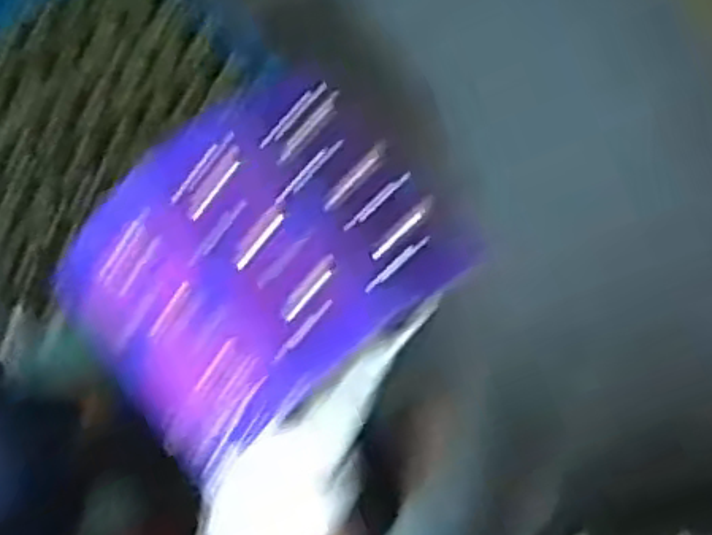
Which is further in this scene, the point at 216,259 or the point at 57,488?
the point at 57,488

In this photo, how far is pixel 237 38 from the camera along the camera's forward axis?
1150 millimetres

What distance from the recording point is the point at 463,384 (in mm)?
1551

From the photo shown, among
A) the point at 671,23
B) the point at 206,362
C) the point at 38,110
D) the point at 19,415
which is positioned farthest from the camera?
the point at 671,23

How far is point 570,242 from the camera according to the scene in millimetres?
1976

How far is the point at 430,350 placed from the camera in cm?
154.3

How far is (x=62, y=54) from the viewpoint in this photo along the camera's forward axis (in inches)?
45.39

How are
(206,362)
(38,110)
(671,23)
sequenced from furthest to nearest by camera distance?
(671,23) → (38,110) → (206,362)

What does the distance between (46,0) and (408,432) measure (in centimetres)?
83.1

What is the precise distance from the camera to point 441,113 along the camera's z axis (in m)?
2.112

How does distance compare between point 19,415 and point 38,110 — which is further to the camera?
point 38,110

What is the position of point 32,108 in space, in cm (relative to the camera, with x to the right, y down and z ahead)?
(-42.6, -20.9, 114.8)

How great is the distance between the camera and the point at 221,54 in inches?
45.26

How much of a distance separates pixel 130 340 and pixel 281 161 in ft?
0.371

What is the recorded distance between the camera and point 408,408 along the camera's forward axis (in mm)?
1462

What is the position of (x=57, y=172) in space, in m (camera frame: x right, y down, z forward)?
(-0.393, -0.125, 1.151)

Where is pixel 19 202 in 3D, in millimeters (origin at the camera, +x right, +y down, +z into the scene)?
(-434, -84, 1128)

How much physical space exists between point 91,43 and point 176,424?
2.891 feet

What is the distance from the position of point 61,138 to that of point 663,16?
1447 mm

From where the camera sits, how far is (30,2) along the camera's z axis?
112.6 cm

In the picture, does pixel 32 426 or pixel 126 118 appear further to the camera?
pixel 126 118

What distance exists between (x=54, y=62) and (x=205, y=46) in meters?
0.200

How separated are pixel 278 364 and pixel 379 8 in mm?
1836
